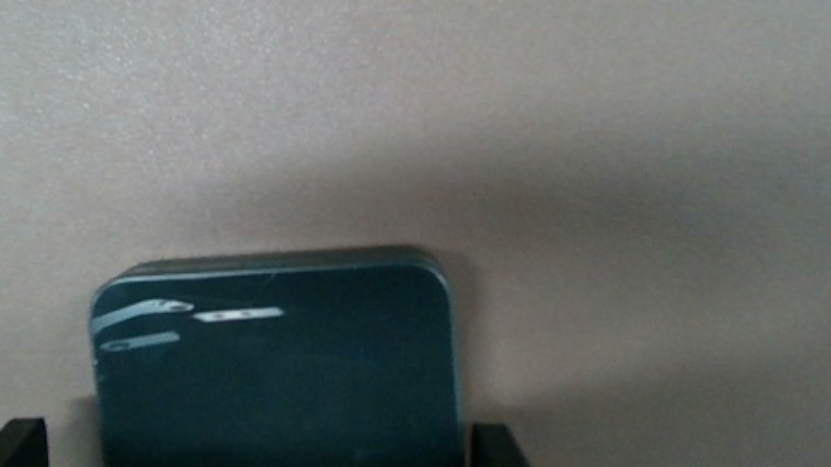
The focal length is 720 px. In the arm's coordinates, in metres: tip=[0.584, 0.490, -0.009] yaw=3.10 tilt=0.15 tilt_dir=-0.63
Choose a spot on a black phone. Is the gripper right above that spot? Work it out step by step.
Black phone: pixel (283, 438)
Going straight down, the gripper lands at: (265, 441)
Gap right in the image ≈ 0.007 m
Gap up in the image ≈ 0.008 m
Image right, in the arm's axes = (cos(yaw), sin(yaw)) = (cos(3.10), sin(3.10)) = (-0.999, 0.042)
Image up, in the arm's axes = (-sin(yaw), cos(yaw)) = (-0.042, -0.999)
Move = gap right × image right + gap up × image up = 0.007 × (-0.999, 0.042) + 0.008 × (-0.042, -0.999) = (-0.007, -0.008) m
Target = tip + move = (0.584, 0.490) + (-0.007, -0.008) = (0.577, 0.482) m
Distance to move = √((-0.007)² + (-0.008)²) = 0.011 m
Lined up (within 0.02 m)? 0.011 < 0.02, so yes
